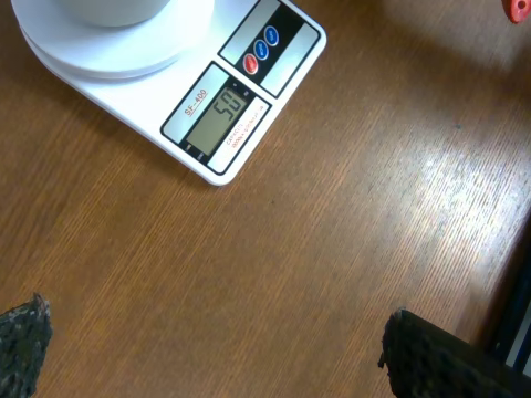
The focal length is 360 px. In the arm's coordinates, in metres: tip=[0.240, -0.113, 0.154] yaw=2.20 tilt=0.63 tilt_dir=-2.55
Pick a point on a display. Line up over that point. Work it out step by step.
Display: pixel (220, 115)
Where the gripper would land: (214, 286)
Error right in the picture ≈ 0.001 m
Error up in the picture ≈ 0.123 m
Picture right, in the arm's axes = (cos(yaw), sin(yaw)) = (cos(2.20), sin(2.20)) = (-0.589, 0.808)
Picture up, in the arm's axes = (-sin(yaw), cos(yaw)) = (-0.808, -0.589)
Move = error right × picture right + error up × picture up = 0.001 × (-0.589, 0.808) + 0.123 × (-0.808, -0.589) = (-0.100, -0.072) m
Target = tip + move = (0.240, -0.113) + (-0.100, -0.072) = (0.140, -0.185) m
Distance to move = √((-0.100)² + (-0.072)²) = 0.123 m
Lined up before moving (within 0.02 m)? 0.123 ≥ 0.02, so no
